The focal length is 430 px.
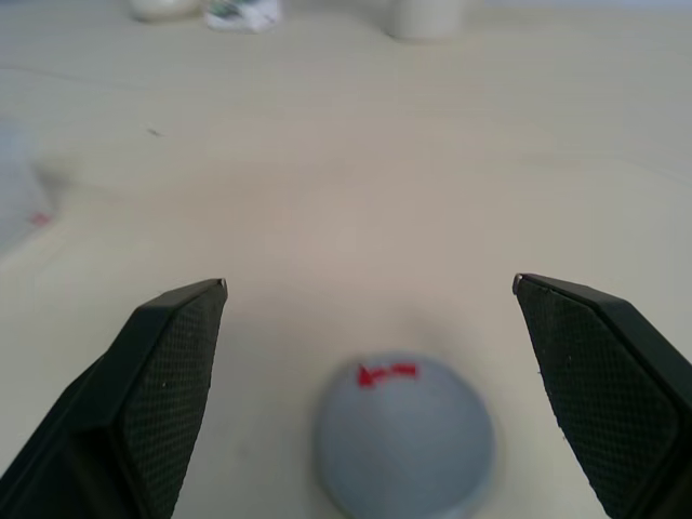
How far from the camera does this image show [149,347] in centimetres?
6.6

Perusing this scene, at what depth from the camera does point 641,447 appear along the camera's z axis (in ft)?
0.202

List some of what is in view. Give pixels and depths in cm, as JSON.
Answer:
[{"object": "grey lid", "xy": [406, 439], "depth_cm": 12.6}]

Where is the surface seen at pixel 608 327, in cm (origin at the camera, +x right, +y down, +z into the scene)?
(4.4, 1.1, 7.0)

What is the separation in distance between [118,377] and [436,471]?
0.093m

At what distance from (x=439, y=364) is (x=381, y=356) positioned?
0.066 ft

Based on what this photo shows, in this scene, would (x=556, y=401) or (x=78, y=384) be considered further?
(x=556, y=401)

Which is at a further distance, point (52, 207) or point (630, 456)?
point (52, 207)

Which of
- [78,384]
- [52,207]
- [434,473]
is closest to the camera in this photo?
[78,384]

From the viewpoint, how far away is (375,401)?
0.136 meters

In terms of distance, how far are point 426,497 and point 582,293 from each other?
0.071 m

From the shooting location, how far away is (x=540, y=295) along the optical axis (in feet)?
0.302

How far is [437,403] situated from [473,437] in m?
0.014

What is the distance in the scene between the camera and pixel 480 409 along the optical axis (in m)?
0.131

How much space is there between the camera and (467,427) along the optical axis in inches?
5.00

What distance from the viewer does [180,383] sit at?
0.073 meters

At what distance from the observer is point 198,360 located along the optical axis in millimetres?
83

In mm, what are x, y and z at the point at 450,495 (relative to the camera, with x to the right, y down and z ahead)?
(30, 64, 114)
